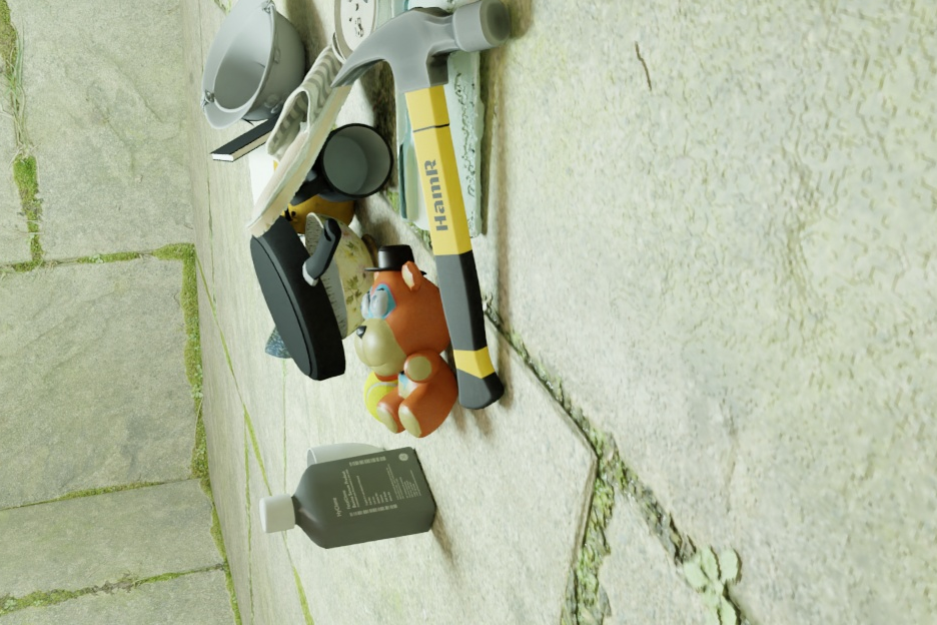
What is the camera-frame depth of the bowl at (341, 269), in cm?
103.8
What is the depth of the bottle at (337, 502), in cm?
96.2
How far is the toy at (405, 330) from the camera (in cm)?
84.8
